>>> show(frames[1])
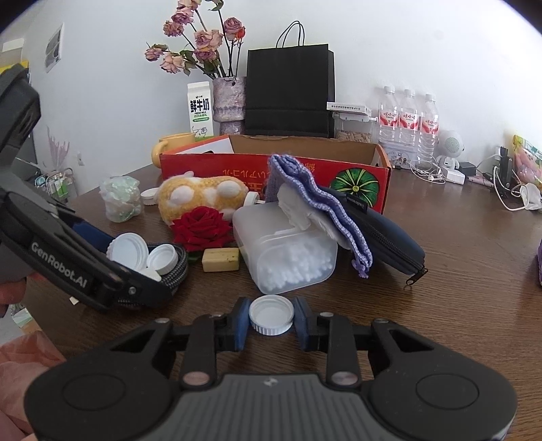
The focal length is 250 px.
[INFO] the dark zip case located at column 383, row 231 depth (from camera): 161 millimeters
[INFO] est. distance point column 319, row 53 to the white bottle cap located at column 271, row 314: 672 millimeters
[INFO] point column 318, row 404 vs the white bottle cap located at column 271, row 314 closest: point column 318, row 404
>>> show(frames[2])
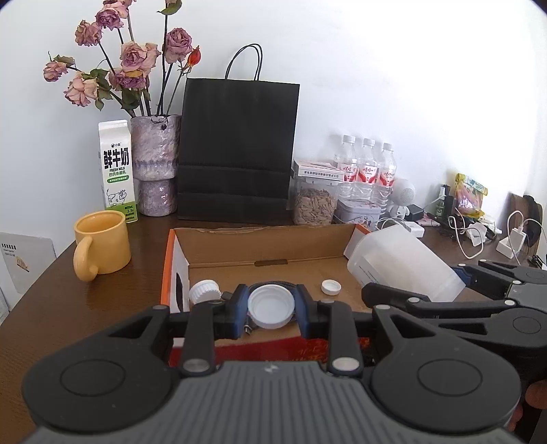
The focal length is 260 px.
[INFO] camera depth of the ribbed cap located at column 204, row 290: 296 millimeters
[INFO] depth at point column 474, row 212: 730 millimeters
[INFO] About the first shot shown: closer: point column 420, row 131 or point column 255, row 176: point column 255, row 176
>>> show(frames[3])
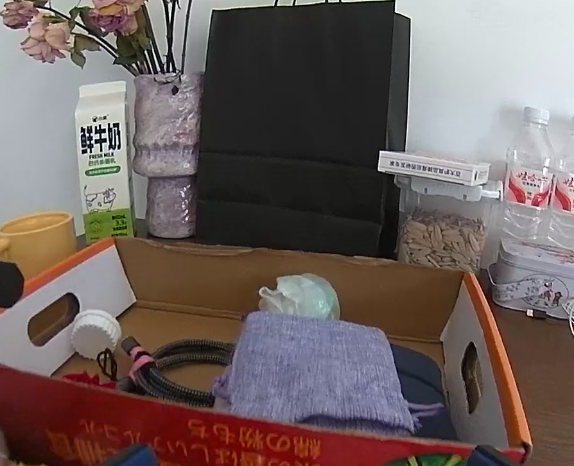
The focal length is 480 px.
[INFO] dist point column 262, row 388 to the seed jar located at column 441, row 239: 348 millimeters
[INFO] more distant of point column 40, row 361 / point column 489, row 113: point column 489, row 113
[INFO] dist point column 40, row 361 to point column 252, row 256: 195 millimeters
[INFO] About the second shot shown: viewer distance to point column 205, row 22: 482 millimeters
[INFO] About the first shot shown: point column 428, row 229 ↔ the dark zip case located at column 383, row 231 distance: 175 millimeters
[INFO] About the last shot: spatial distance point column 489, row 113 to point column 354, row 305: 348 millimeters
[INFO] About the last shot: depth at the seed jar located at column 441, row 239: 514 millimeters
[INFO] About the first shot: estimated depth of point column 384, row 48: 518 millimeters
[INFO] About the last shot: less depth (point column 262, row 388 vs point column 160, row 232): point column 262, row 388
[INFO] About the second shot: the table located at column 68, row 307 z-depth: 261 millimeters
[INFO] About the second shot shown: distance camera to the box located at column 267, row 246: 420 millimeters
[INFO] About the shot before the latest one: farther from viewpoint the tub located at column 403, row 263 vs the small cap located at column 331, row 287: the small cap
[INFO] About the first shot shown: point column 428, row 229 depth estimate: 281 millimeters
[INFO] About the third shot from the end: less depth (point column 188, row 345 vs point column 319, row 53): point column 188, row 345
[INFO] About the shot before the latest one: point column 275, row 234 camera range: 415 millimeters
